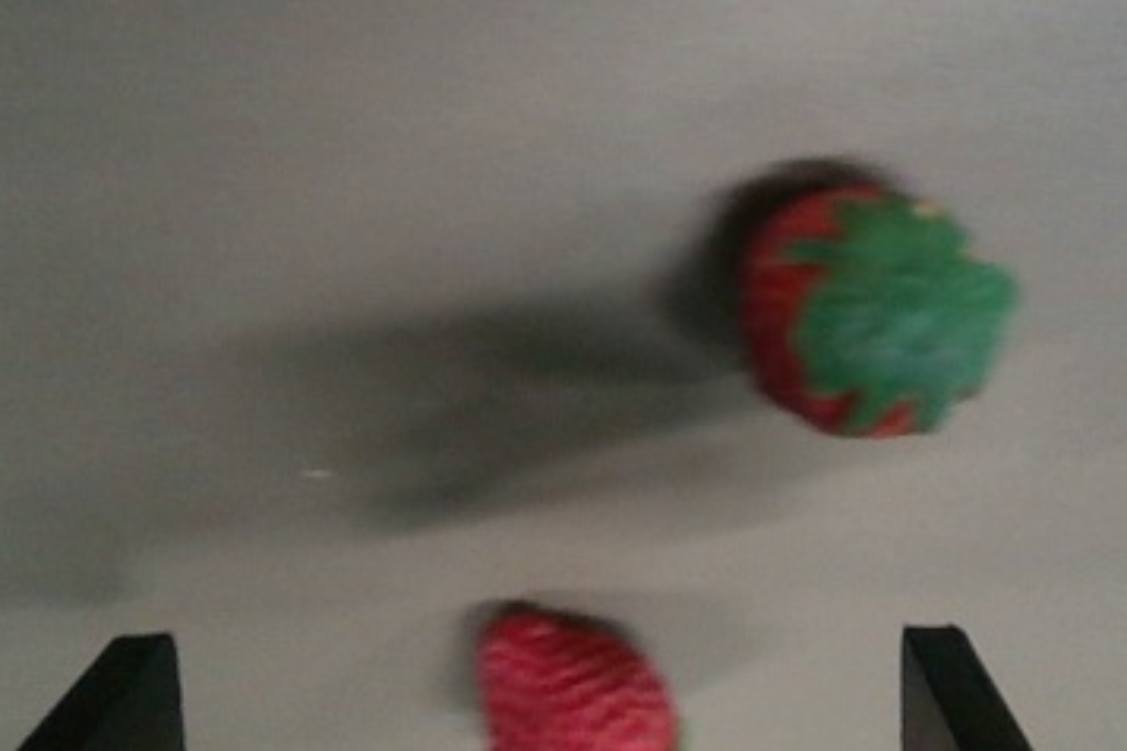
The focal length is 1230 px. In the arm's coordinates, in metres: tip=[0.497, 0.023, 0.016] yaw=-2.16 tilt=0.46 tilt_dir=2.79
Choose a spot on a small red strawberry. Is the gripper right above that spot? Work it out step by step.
Small red strawberry: at (576, 705)
Where the gripper would land: (531, 522)
Gap right in the picture ≈ 0.005 m
Gap up in the picture ≈ -0.026 m
Picture right, in the arm's axes = (cos(yaw), sin(yaw)) = (cos(-2.16), sin(-2.16)) = (-0.556, -0.831)
Picture up, in the arm's axes = (-sin(yaw), cos(yaw)) = (0.831, -0.556)
Move = gap right × picture right + gap up × picture up = 0.005 × (-0.556, -0.831) + (-0.026) × (0.831, -0.556) = (-0.024, 0.010) m
Goal = tip + move = (0.497, 0.023) + (-0.024, 0.010) = (0.473, 0.033) m
Length of the move = √((-0.024)² + 0.010²) = 0.026 m
Lined up (within 0.02 m)? 0.026 ≥ 0.02, so no
